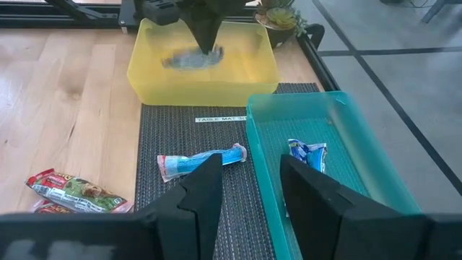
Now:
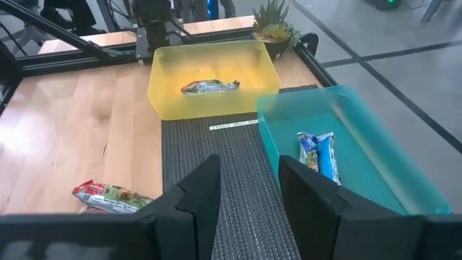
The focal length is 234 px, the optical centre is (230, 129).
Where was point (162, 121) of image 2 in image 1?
[143, 105]
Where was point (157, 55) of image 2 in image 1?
[144, 26]
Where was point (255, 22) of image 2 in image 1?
[259, 2]
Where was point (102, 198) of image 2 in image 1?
[63, 193]
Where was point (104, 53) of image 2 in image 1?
[80, 13]
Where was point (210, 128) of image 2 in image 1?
[196, 120]
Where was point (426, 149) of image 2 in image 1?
[402, 152]
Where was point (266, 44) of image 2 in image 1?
[268, 30]
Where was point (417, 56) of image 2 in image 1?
[411, 58]
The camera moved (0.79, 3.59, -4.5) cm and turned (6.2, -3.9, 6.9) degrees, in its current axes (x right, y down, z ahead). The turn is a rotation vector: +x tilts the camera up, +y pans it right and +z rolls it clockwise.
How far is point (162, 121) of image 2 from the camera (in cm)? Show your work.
Match in image 1: (143, 105)
Lens distortion: small
Without the rotation = (143, 105) rotated by (-6.2, 3.9, -6.9) degrees = (160, 140)
Parallax in y = 140 − 121 = 19 px
Pixels from centre = 140 − 129 = 11 px
Depth = (focal length × move down − pixels from centre × move ahead) / parallax = (234 × 3.59 − 11 × (-4.5)) / 19 = (840.06 − (-49.5)) / 19 = 889.56 / 19 = 46.8 cm
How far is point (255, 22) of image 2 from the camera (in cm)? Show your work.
Match in image 1: (259, 2)
Lens distortion: small
Without the rotation = (259, 2) rotated by (-6.2, 3.9, -6.9) degrees = (260, 29)
Parallax in y = 29 − 22 = 7 px, too small to triangulate
Depth by eye ≈ 61.7 cm
